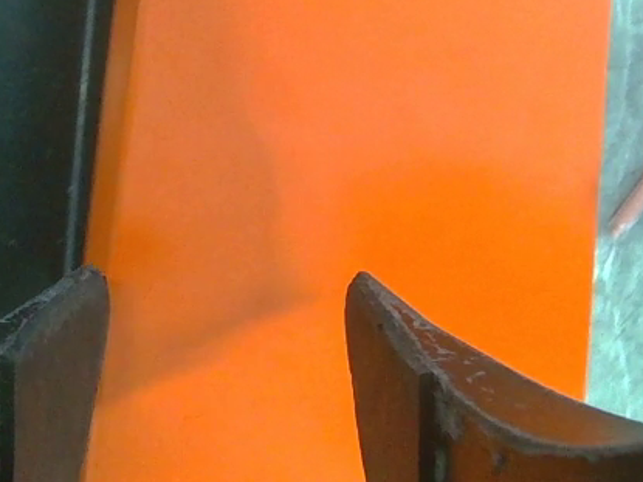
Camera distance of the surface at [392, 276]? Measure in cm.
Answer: 21.8 cm
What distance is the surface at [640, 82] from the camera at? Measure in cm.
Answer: 44.0 cm
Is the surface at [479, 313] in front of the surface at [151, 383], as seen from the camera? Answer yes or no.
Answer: no
